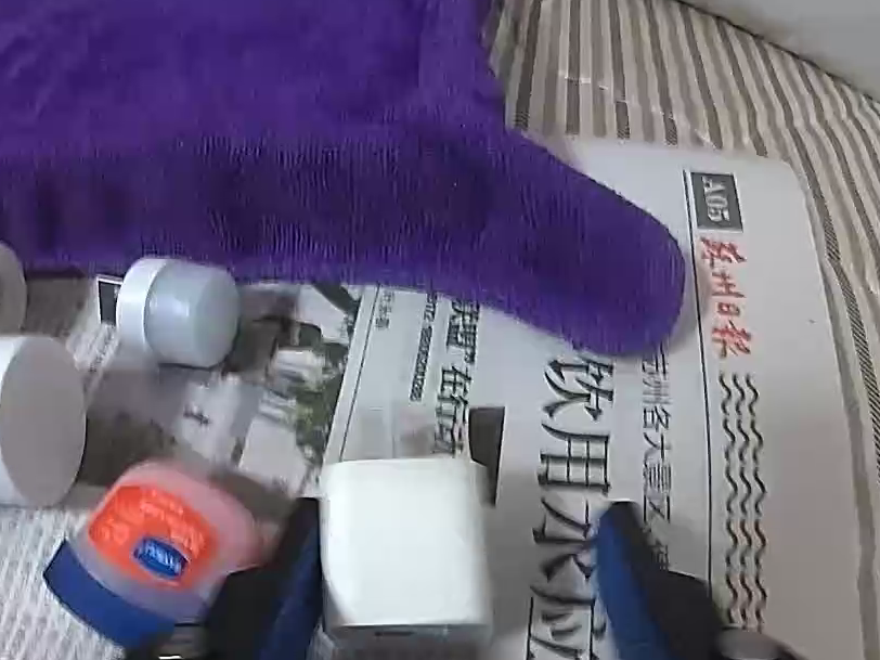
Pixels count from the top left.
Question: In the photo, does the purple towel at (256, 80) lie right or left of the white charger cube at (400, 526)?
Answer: left

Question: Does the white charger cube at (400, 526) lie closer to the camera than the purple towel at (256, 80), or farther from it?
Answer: closer

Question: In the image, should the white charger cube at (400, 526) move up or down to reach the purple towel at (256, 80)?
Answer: up

